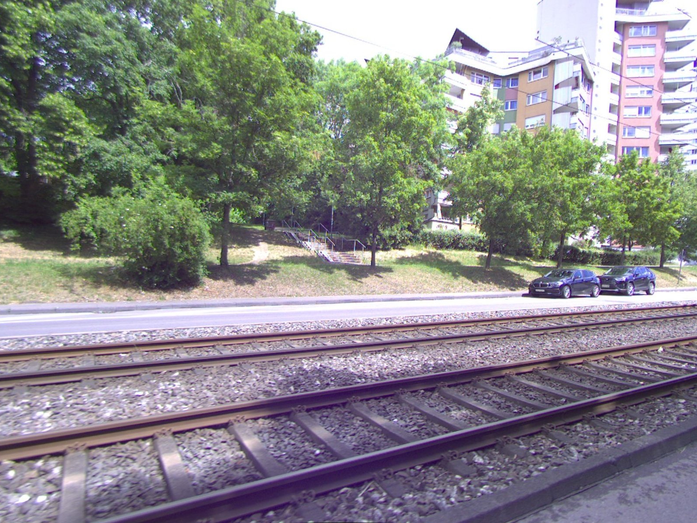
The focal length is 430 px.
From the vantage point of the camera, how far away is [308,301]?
50.7 ft

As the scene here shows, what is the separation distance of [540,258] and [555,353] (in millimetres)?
33712

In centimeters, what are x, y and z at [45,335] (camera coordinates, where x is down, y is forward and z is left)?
(117, 700, 497)

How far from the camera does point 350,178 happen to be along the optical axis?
68.3ft

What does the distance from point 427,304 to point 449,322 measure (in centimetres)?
380

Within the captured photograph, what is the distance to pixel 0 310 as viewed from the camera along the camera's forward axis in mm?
11130

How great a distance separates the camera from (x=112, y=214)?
1374cm

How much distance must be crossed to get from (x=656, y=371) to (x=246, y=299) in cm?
1144

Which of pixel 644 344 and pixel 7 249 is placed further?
pixel 7 249

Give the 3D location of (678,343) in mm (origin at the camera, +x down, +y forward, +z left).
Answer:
(1593, 8703, -6665)

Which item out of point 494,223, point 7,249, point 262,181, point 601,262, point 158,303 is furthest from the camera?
point 601,262

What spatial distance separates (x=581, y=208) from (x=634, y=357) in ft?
80.3

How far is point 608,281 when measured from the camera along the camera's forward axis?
79.7 feet

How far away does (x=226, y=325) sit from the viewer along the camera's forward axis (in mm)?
8488

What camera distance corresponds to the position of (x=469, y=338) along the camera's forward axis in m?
8.60

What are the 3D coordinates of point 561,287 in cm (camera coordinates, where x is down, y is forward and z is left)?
(122, 2089, -1036)

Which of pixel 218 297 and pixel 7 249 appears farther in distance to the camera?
pixel 7 249

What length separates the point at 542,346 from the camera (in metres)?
7.88

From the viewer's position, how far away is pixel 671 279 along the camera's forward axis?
120 ft

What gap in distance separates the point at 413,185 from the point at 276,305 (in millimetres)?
9515

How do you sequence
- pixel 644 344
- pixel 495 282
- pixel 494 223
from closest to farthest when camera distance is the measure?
1. pixel 644 344
2. pixel 495 282
3. pixel 494 223

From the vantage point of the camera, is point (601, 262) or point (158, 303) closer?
point (158, 303)

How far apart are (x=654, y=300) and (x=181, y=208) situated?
18.4 metres
